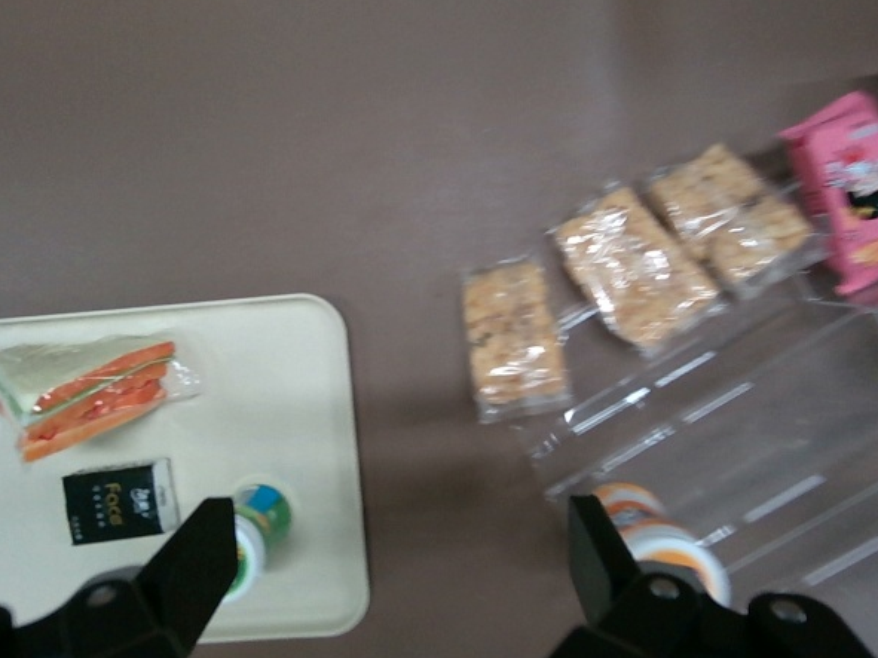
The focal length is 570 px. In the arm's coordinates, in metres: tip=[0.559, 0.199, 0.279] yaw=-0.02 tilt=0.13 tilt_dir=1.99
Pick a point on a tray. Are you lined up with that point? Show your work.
Tray: at (269, 419)
Going straight down, the gripper lands at: (455, 371)
Offset right in the picture ≈ -0.146 m
Offset up in the picture ≈ -0.036 m
Picture right, in the arm's axes = (cos(yaw), sin(yaw)) = (cos(-0.02), sin(-0.02)) = (1.000, -0.020)
Picture up, in the arm's axes = (-sin(yaw), cos(yaw)) = (0.020, 1.000)
Move = offset right * picture right + offset up * picture up = -0.146 * (1.000, -0.020) + (-0.036) * (0.020, 1.000) = (-0.147, -0.033) m
New position = tip + move = (0.559, 0.199) + (-0.147, -0.033) = (0.412, 0.166) m
Length of the move = sqrt((-0.147)^2 + (-0.033)^2) = 0.151 m
Lined up (within 0.02 m)? 0.151 >= 0.02, so no
